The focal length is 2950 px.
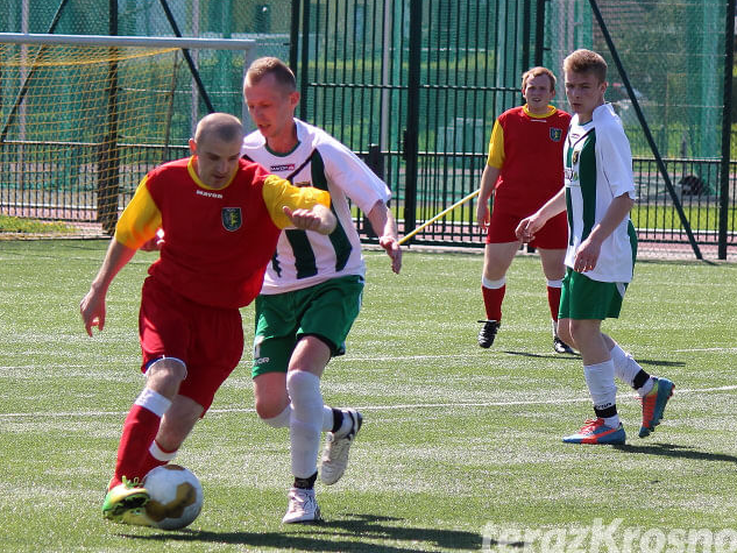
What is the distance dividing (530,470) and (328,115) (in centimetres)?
3732

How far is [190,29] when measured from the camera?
4852 cm

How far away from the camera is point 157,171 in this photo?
36.6ft

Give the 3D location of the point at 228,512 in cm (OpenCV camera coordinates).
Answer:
(-52, 89, 1106)

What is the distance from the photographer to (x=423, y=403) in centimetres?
1628

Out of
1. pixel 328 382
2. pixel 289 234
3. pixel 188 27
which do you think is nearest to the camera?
pixel 289 234

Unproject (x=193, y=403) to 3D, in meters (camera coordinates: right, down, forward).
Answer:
(-0.66, 0.48, 11.13)

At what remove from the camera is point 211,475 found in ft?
40.5

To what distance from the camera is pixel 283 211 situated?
10679mm

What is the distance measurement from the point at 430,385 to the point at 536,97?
169 inches

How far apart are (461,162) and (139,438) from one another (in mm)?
28468

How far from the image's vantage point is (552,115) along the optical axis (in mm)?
21598

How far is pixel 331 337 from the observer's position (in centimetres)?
1154

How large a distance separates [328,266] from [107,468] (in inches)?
55.2

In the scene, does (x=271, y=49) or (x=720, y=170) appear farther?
(x=271, y=49)

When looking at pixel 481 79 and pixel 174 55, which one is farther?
pixel 481 79

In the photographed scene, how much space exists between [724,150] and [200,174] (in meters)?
24.9

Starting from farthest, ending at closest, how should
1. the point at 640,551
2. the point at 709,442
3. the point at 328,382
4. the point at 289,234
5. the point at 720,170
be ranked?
the point at 720,170 → the point at 328,382 → the point at 709,442 → the point at 289,234 → the point at 640,551

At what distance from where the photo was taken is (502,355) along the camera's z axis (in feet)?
66.3

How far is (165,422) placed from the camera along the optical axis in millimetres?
11091

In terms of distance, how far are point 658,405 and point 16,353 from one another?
6.00 m

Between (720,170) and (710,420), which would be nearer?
(710,420)

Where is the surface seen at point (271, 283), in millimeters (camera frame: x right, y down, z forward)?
(-394, 28, 12022)
